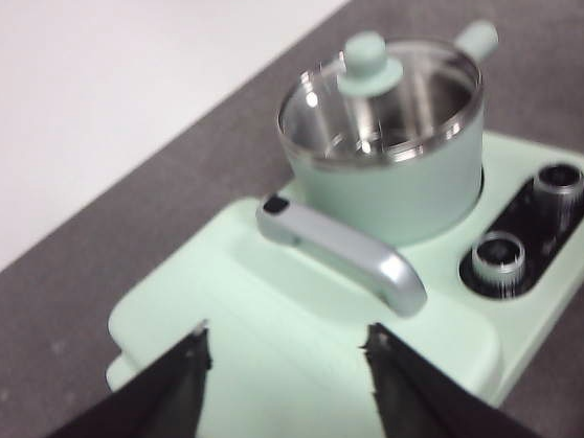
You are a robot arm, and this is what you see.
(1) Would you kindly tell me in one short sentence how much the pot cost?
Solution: I can't tell the pot's price from a photo.
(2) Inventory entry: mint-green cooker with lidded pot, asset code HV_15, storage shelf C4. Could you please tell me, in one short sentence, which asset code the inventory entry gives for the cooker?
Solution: The cooker's asset code is HV_15.
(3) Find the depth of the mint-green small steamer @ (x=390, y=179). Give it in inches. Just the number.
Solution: 12.9
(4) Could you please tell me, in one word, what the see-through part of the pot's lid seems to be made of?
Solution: Glass
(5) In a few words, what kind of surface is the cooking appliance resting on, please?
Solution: A dark grey, flat surface
